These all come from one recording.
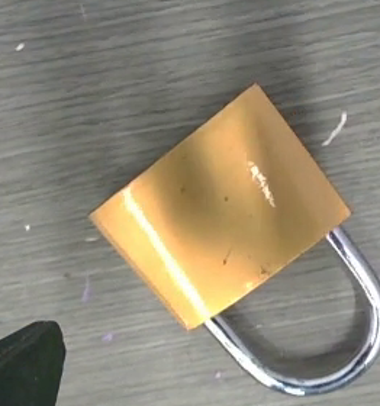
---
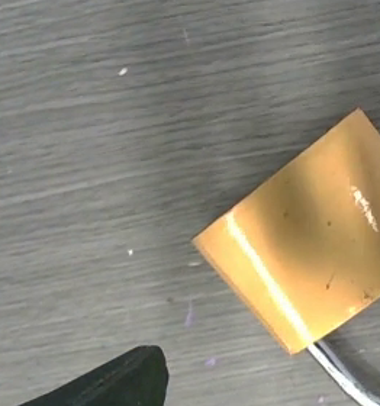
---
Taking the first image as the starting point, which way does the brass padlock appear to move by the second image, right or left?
right
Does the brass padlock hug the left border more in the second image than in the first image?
no
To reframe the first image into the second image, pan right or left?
left
